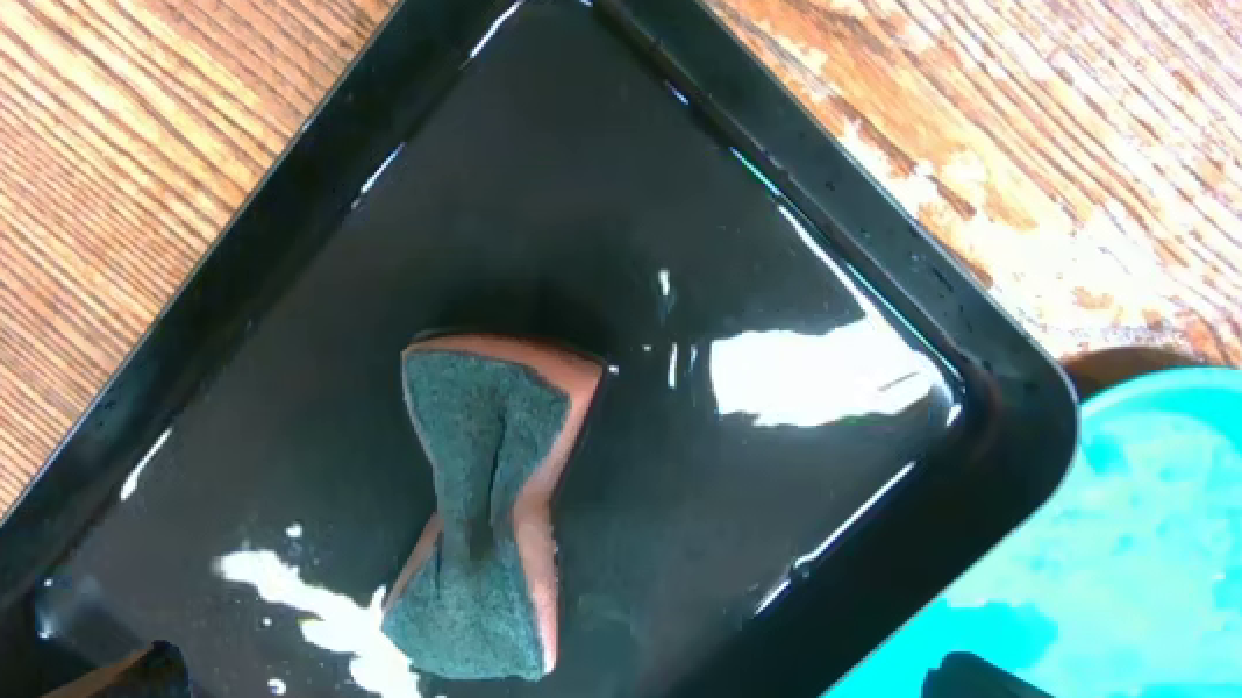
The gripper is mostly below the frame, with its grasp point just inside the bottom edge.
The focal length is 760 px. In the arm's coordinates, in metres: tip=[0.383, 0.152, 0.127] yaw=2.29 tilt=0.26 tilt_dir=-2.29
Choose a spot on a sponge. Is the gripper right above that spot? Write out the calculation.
Sponge: at (482, 510)
Where the gripper would land: (570, 455)
Gap right in the picture ≈ -0.023 m
Gap up in the picture ≈ -0.011 m
Picture right, in the arm's axes = (cos(yaw), sin(yaw)) = (cos(2.29), sin(2.29)) = (-0.659, 0.752)
Picture up, in the arm's axes = (-sin(yaw), cos(yaw)) = (-0.752, -0.659)
Move = gap right * picture right + gap up * picture up = -0.023 * (-0.659, 0.752) + (-0.011) * (-0.752, -0.659) = (0.023, -0.010) m
New position = tip + move = (0.383, 0.152) + (0.023, -0.010) = (0.406, 0.142) m
Length of the move = sqrt(0.023^2 + (-0.010)^2) = 0.025 m
Lined up (within 0.02 m)? 0.025 >= 0.02, so no
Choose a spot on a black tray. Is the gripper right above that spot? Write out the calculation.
Black tray: at (280, 303)
Where the gripper would land: (570, 455)
Gap right in the picture ≈ -0.085 m
Gap up in the picture ≈ 0.041 m
Picture right, in the arm's axes = (cos(yaw), sin(yaw)) = (cos(2.29), sin(2.29)) = (-0.659, 0.752)
Picture up, in the arm's axes = (-sin(yaw), cos(yaw)) = (-0.752, -0.659)
Move = gap right * picture right + gap up * picture up = -0.085 * (-0.659, 0.752) + 0.041 * (-0.752, -0.659) = (0.025, -0.091) m
New position = tip + move = (0.383, 0.152) + (0.025, -0.091) = (0.408, 0.061) m
Length of the move = sqrt(0.025^2 + (-0.091)^2) = 0.094 m
Lined up (within 0.02 m)? 0.094 >= 0.02, so no
